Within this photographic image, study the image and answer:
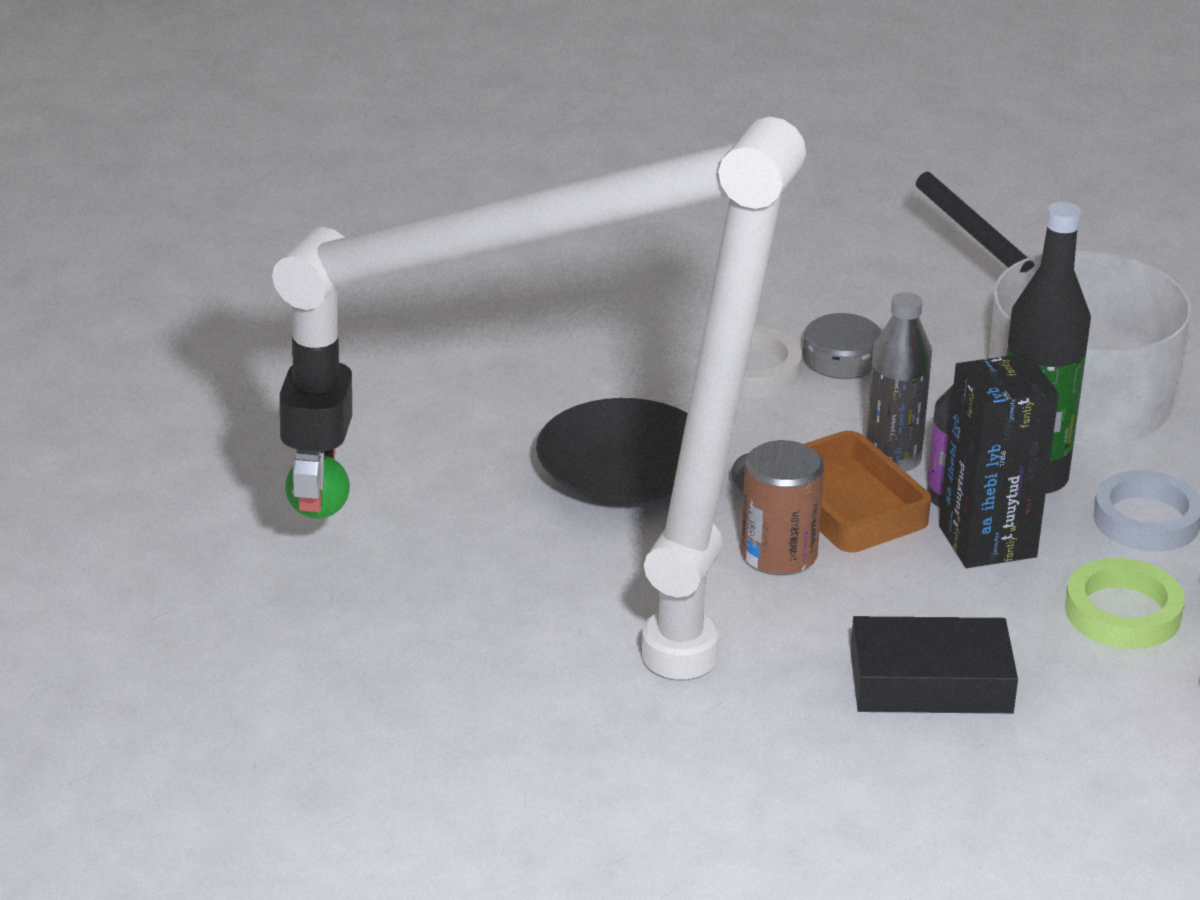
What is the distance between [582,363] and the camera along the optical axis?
275.3 cm

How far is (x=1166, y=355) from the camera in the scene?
259.9 cm

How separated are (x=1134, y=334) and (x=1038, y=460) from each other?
0.404 meters

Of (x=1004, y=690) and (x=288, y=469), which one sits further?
(x=288, y=469)

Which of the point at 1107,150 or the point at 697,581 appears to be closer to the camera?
the point at 697,581

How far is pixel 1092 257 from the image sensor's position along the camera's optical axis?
107.51 inches

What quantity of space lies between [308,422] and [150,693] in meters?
0.279

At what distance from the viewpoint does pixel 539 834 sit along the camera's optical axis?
2151 mm

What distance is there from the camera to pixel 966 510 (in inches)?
95.86

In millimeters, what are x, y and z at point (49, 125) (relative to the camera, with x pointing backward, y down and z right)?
(-3191, -401, -680)

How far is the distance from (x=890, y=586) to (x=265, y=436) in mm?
661

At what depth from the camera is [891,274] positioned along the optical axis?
9.558 feet

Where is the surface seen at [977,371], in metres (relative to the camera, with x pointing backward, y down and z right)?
(-2.396, -0.073, 0.350)

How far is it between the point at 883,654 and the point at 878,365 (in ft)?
1.191

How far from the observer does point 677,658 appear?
7.548 ft

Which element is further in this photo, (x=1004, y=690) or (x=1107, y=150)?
(x=1107, y=150)

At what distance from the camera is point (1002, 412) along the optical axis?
2.364 meters

